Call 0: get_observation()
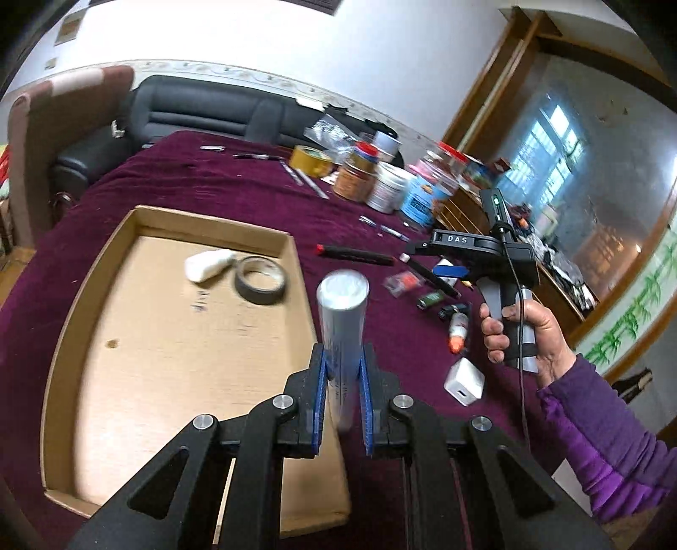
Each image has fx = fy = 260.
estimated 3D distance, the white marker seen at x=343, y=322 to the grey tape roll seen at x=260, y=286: 207 mm
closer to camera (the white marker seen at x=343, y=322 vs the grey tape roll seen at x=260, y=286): The white marker
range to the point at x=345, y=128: 1307 mm
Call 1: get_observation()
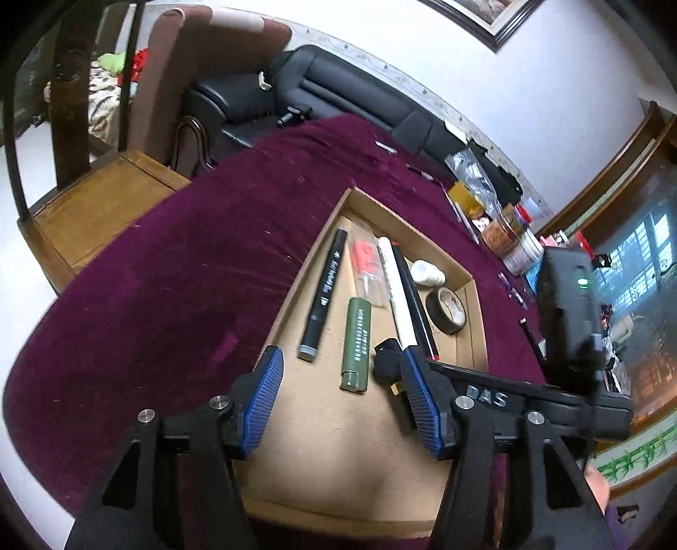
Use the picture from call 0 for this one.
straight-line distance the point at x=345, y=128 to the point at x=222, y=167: 1132 mm
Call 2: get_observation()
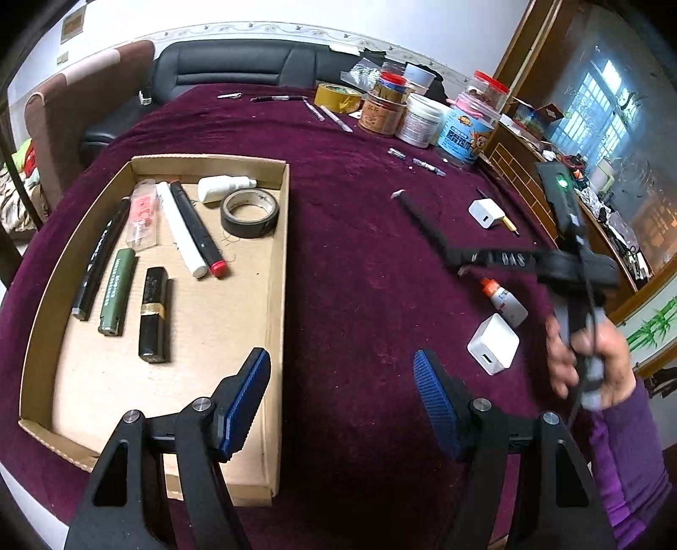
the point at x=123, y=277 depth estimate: 158 mm
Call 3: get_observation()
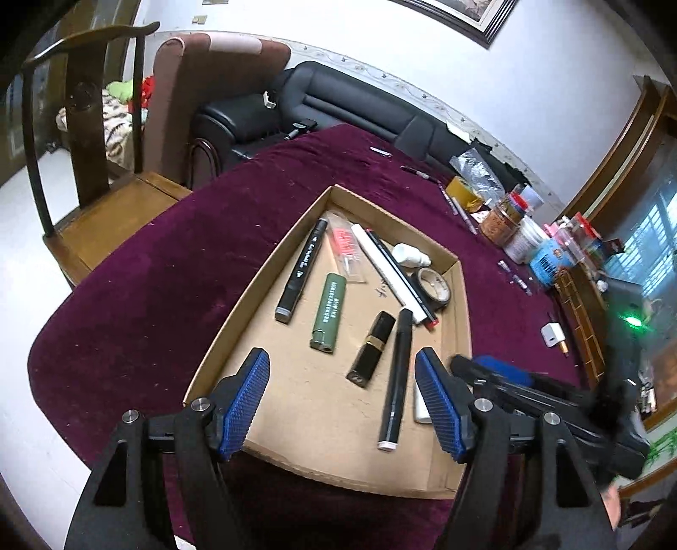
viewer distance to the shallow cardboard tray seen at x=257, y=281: 190 mm
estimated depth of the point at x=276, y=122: 1214 mm
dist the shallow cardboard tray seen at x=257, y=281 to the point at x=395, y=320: 130 mm
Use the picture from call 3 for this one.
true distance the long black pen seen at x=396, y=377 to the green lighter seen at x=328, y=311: 81 mm
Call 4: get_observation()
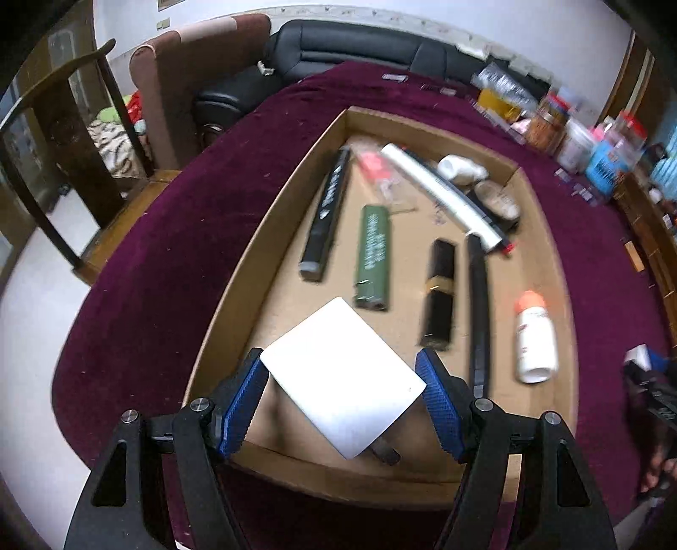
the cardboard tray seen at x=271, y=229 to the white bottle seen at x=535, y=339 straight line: 178 mm
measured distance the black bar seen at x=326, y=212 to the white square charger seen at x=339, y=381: 115 mm
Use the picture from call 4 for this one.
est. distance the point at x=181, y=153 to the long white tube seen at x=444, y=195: 1290 mm
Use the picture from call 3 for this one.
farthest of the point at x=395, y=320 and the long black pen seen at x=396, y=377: The point at x=395, y=320
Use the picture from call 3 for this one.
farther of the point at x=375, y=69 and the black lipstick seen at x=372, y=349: The point at x=375, y=69
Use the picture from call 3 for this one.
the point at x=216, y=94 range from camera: 926 mm
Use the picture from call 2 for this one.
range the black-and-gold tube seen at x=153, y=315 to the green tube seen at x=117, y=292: 47 mm
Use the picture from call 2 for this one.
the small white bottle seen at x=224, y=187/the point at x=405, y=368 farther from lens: The small white bottle seen at x=224, y=187
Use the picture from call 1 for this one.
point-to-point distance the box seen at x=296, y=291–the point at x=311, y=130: 341 mm
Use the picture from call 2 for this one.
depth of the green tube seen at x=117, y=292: 149 mm
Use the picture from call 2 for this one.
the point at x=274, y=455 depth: 112 mm
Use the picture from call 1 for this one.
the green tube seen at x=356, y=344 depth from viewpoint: 191 mm
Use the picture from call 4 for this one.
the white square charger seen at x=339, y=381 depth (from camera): 102 mm
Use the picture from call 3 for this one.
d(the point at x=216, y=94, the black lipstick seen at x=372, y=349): 1402 mm
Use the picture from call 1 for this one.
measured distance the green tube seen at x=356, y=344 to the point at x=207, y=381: 109 mm
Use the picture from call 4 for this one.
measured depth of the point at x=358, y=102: 314 mm
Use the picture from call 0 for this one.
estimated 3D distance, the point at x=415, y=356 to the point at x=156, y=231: 345 mm
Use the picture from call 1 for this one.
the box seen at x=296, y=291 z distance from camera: 172 mm
